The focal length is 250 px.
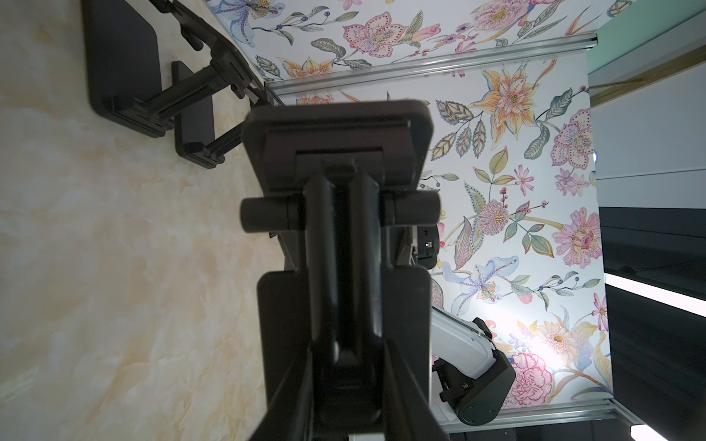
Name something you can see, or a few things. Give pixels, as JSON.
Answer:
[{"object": "phone stand", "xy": [336, 144]}]

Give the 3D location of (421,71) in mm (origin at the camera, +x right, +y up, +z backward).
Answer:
(216, 403, -740)

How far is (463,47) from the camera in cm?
69.8

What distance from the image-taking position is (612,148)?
172.3 cm

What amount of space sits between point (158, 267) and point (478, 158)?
81.2cm

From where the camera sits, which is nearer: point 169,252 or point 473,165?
point 169,252

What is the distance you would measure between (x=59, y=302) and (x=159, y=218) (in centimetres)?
10.5

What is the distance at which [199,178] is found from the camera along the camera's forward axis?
1.091 ft

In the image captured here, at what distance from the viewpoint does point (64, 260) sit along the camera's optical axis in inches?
6.76

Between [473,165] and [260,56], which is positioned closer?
[260,56]

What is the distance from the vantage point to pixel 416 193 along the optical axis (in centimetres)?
7.7

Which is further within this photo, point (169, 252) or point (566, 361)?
point (566, 361)

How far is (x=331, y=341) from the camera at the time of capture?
0.07m

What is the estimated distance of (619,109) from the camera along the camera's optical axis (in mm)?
1643

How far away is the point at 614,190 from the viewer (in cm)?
176.7

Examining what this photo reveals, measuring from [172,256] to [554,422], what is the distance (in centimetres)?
111.7

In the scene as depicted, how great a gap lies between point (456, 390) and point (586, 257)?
0.70 meters

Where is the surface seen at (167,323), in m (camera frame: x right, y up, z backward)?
(-0.187, -0.104, -0.254)
